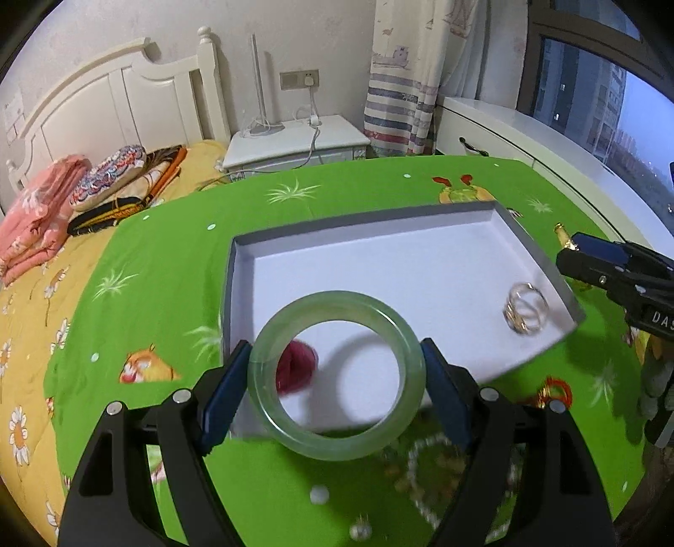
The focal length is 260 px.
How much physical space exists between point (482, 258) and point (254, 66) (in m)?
1.15

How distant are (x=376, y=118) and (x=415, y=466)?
3.331ft

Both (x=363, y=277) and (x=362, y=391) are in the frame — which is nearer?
(x=362, y=391)

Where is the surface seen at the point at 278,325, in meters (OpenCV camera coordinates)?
(-0.025, 0.021, 0.109)

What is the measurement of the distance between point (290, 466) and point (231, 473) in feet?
0.14

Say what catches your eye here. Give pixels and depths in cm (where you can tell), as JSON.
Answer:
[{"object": "pale green jade bangle", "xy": [270, 404]}, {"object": "bed", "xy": [51, 295]}, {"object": "shallow white tray", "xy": [379, 261], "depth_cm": 23.3}, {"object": "pearl necklace", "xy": [421, 471]}, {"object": "nightstand", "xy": [295, 143], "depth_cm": 82.3}]

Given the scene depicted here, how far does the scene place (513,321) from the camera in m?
0.18

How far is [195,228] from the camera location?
0.28m

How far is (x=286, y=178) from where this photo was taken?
0.35 meters

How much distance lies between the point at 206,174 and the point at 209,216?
2.006ft

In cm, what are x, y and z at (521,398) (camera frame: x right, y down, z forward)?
(14.1, 9.3, 14.4)

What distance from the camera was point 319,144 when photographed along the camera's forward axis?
807 millimetres

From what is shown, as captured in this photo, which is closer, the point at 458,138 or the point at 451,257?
the point at 451,257

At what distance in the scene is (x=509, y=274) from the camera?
0.22 meters

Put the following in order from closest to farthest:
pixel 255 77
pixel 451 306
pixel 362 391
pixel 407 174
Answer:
pixel 362 391 → pixel 451 306 → pixel 407 174 → pixel 255 77

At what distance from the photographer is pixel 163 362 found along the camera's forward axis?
17.3 centimetres

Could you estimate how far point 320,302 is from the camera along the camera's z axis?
112mm

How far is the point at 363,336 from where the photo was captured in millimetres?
187
